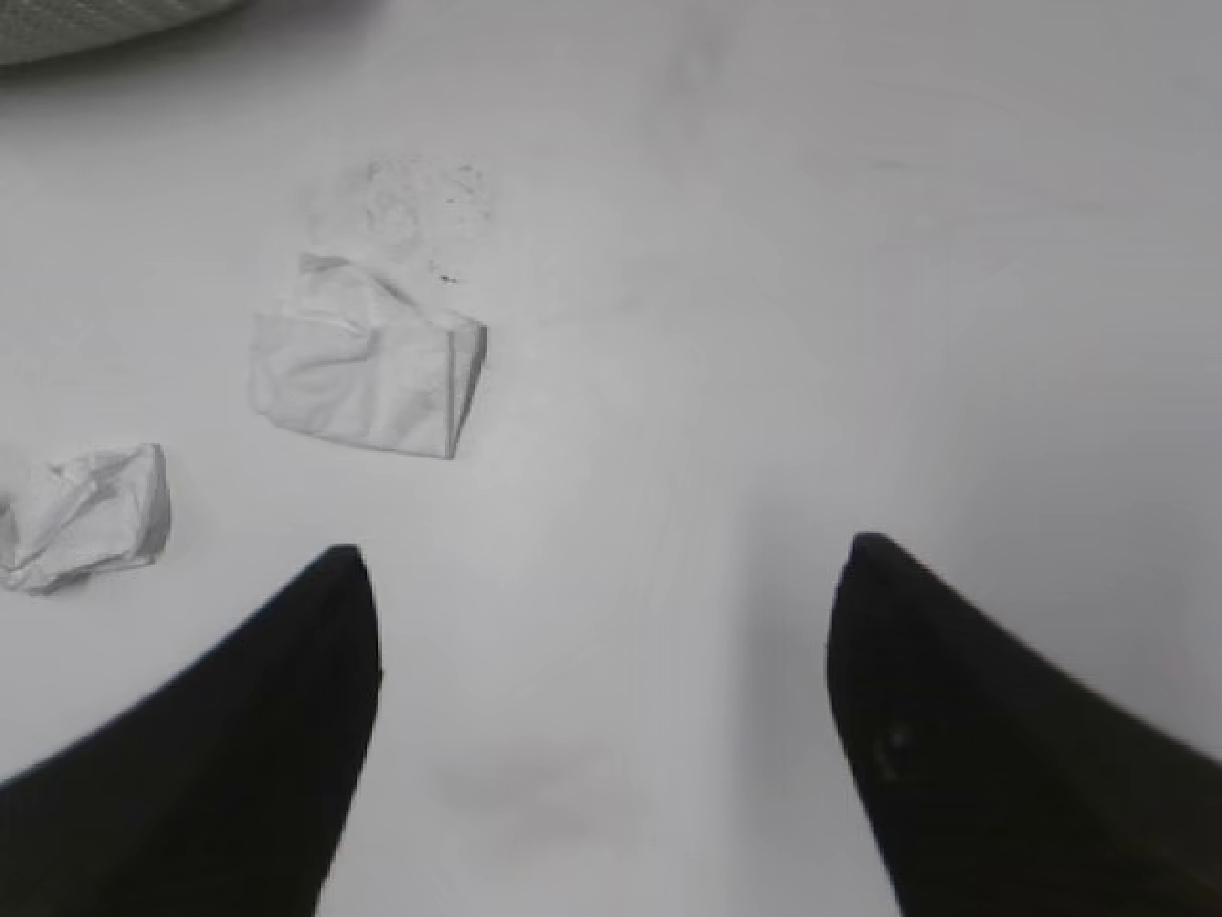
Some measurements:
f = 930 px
the white tissue wad at pixel 358,367 depth estimate = 288 millimetres.
gripper opening for the white tissue wad at pixel 358,367 = 52 millimetres.
the white tissue wad at pixel 358,367 major axis length = 73 millimetres.
